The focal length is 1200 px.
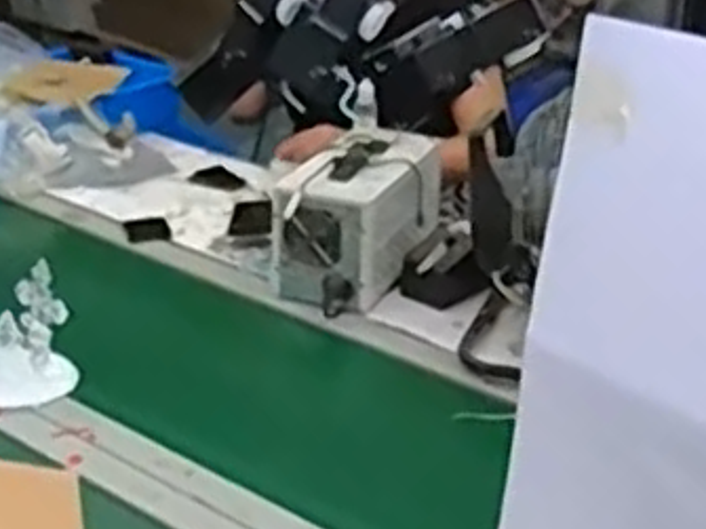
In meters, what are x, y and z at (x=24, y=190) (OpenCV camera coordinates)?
(-0.457, -0.103, 1.710)

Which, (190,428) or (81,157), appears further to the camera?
(81,157)

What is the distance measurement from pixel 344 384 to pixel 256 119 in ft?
2.43

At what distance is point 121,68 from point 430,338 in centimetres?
85.2

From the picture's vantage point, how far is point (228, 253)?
63.79 inches

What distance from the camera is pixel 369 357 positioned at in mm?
1413

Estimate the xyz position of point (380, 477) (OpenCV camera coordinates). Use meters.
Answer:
(0.030, 0.229, 1.289)

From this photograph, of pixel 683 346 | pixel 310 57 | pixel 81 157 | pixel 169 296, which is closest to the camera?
pixel 683 346

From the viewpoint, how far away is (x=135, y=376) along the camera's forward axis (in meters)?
1.49

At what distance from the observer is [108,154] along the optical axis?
1.84m

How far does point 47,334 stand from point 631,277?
0.72m

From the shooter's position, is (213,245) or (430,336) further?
(213,245)

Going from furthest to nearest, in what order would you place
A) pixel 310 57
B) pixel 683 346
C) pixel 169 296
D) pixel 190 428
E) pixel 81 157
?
pixel 81 157
pixel 169 296
pixel 190 428
pixel 310 57
pixel 683 346

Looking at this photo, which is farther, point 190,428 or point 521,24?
point 190,428

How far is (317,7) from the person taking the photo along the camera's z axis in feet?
2.89

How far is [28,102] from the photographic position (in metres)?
1.85

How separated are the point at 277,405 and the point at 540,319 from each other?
2.032 feet

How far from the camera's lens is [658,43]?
2.499ft

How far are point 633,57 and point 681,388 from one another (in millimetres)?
218

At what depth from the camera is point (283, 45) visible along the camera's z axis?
0.88m

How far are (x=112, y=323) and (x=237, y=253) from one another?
18.7 cm

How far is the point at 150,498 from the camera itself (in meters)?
1.12

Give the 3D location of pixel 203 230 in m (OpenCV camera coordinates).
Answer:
(-0.208, -0.047, 1.695)
